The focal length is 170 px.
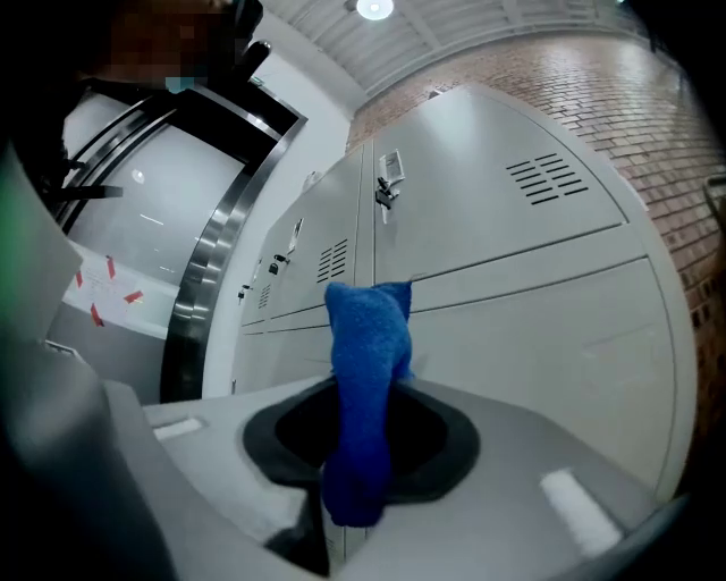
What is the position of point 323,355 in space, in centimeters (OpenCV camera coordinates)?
(-5.4, 8.5, 21.1)

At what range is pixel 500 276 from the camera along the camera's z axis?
114mm

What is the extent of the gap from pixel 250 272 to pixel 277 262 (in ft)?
1.001

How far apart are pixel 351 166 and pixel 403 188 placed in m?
0.225

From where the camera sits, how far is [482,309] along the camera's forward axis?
11.7 centimetres

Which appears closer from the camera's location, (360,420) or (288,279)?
(360,420)

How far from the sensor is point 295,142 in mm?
1042

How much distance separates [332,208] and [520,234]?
32.0 centimetres

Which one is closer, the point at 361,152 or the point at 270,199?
the point at 361,152

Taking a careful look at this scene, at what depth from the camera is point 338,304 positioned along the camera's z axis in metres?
0.105

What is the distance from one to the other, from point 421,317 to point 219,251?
76.7 cm

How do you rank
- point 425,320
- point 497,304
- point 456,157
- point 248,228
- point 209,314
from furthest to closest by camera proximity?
point 248,228 → point 209,314 → point 456,157 → point 425,320 → point 497,304

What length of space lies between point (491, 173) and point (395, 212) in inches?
4.86

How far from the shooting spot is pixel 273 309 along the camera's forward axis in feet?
1.186

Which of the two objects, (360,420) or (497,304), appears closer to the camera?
(360,420)

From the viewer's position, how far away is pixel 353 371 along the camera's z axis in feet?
0.280

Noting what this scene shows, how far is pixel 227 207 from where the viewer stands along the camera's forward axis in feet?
2.464

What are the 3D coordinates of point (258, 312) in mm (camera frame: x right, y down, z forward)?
(-300, 62, 432)

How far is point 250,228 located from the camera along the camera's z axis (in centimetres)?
68.0

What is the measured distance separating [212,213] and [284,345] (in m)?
0.936

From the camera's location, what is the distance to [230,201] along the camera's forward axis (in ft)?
2.525

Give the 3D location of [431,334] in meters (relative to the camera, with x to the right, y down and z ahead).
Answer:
(0.056, 0.037, 0.137)

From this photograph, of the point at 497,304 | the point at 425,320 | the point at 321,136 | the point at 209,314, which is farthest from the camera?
the point at 321,136
